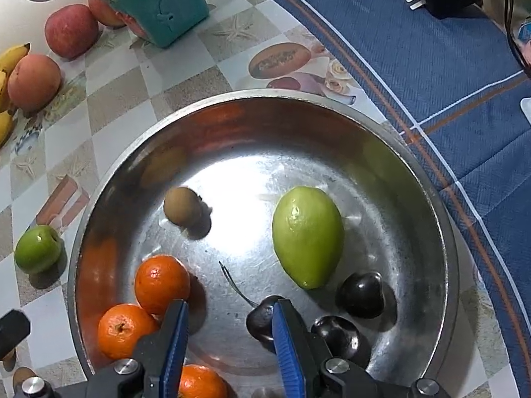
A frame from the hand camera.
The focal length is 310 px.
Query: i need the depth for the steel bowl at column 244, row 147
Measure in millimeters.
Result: 206 mm
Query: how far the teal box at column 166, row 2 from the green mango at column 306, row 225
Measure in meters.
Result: 0.241 m
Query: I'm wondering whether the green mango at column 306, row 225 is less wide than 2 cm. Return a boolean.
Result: false
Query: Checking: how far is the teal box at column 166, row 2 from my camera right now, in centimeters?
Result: 22.5 cm
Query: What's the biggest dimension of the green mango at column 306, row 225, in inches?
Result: 2.1 in
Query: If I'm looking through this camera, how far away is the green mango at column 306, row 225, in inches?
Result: 5.9 in
